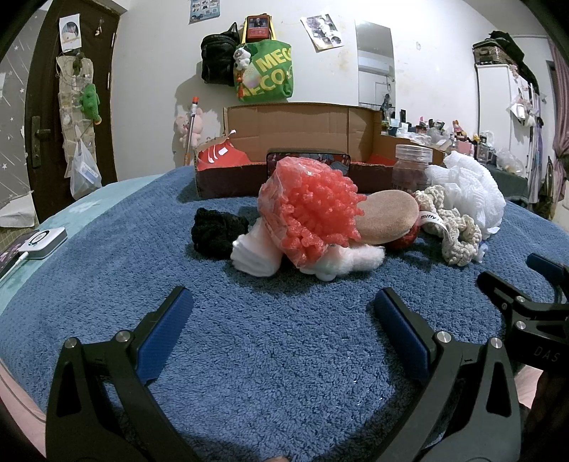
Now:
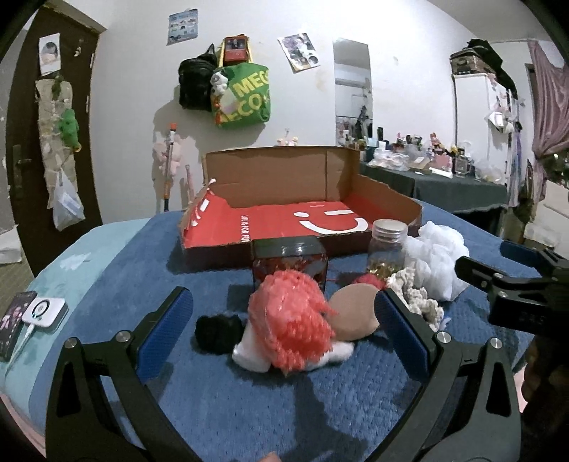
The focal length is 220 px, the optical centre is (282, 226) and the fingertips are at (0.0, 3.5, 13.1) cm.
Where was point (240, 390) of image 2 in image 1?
[233, 297]
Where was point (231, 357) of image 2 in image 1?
[231, 258]
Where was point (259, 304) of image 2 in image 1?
[273, 182]
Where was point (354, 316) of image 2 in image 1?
[383, 217]
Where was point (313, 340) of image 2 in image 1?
[334, 213]
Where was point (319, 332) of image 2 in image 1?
[343, 202]
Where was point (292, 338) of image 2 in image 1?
[308, 203]
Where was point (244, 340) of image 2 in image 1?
[249, 233]
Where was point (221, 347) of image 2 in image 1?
[221, 248]
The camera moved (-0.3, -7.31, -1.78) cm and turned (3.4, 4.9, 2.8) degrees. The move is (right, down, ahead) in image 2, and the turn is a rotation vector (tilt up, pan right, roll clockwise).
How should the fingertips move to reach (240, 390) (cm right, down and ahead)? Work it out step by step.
Same point in image 1: (233, 297)
Lens distortion: too large to triangulate
Depth by eye ~ 12.5 cm
Right of the camera ~ -3.1 cm
Down from the camera ~ 11.9 cm
From the fingertips = (right, down, depth) - fingertips = (-3.1, 11.9, 12.5) - (0.0, 3.5, 13.1) = (-3.1, 8.4, -0.6) cm
Between the fingers? no
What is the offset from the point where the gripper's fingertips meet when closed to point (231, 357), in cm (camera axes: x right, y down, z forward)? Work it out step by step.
Same point in image 1: (231, 258)
Lens distortion: too large to triangulate
Depth by eye ~ 15.4 cm
Right of the camera ~ -4.2 cm
Down from the camera ~ 10.7 cm
From the fingertips = (right, down, depth) - fingertips = (-4.2, 10.7, 15.4) - (0.0, 3.5, 13.1) = (-4.2, 7.2, 2.3) cm
Between the fingers? no
